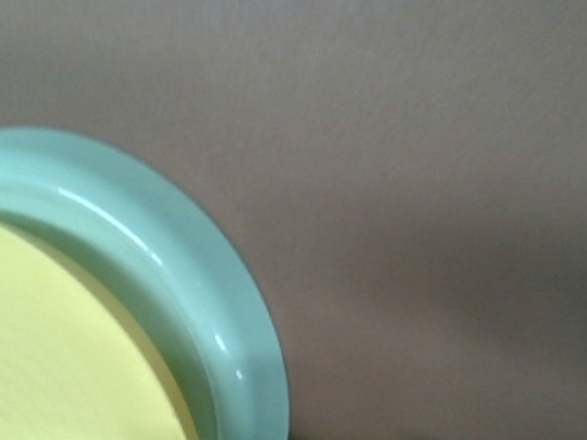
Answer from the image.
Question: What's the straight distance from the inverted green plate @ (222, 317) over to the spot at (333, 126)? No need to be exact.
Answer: About 65 mm

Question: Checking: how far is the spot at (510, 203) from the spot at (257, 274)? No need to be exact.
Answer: About 76 mm

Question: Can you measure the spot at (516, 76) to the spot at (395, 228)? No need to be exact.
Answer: About 51 mm

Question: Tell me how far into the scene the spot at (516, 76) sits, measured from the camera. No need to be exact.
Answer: About 169 mm

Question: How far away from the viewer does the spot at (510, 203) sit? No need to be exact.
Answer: About 173 mm

